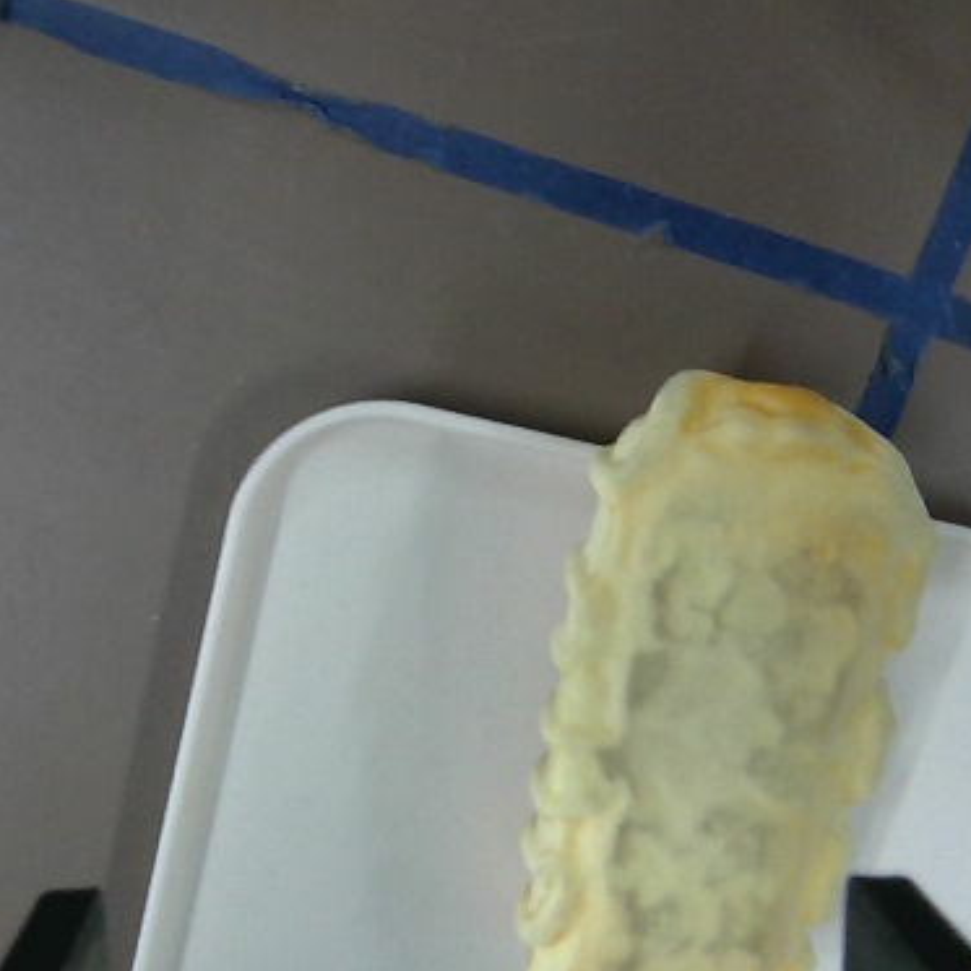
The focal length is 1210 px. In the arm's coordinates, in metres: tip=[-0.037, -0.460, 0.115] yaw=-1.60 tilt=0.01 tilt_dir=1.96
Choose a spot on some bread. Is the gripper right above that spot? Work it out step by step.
Bread: at (751, 566)
Going straight down, the gripper lands at: (435, 658)
Gap right in the picture ≈ 0.059 m
Gap up in the picture ≈ 0.030 m
Picture right, in the arm's axes = (cos(yaw), sin(yaw)) = (cos(-1.60), sin(-1.60)) = (-0.029, -1.000)
Picture up, in the arm's axes = (-sin(yaw), cos(yaw)) = (1.000, -0.029)
Move = gap right × picture right + gap up × picture up = 0.059 × (-0.029, -1.000) + 0.030 × (1.000, -0.029) = (0.028, -0.060) m
Goal = tip + move = (-0.037, -0.460) + (0.028, -0.060) = (-0.009, -0.520) m
Length of the move = √(0.028² + (-0.060)²) = 0.066 m
Lined up (within 0.02 m)? 0.066 ≥ 0.02, so no
